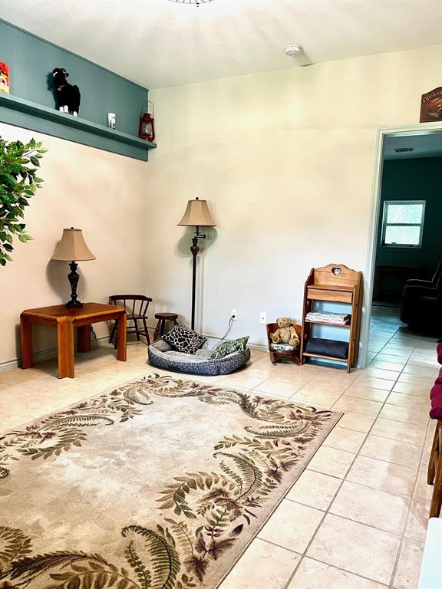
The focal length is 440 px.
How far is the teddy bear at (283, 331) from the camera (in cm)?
418.0
